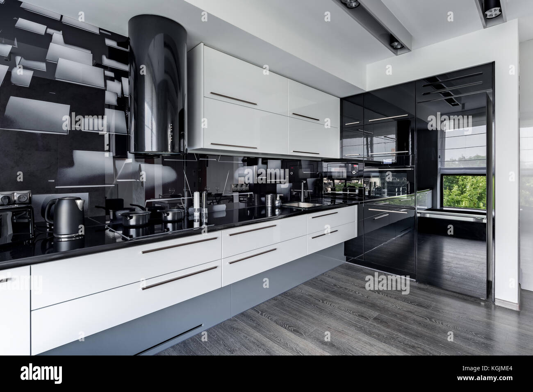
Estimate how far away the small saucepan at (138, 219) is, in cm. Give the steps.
Endpoints: (122, 219), (150, 218)
Physical size ≈ 20.2 cm
Apparent size = √((150 - 122)² + (219 - 218)²) = 28 px
Focal length ≈ 270 px
Distance = focal length × physical size / apparent size = 270 × 20.2 / 28 = 194.8 cm
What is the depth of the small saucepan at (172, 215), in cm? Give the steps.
Endpoints: (161, 216), (184, 215)
Physical size ≈ 17.7 cm
Apparent size = √((184 - 161)² + (216 - 215)²) = 23 px
Distance = focal length × physical size / apparent size = 270 × 17.7 / 23 = 207.8 cm
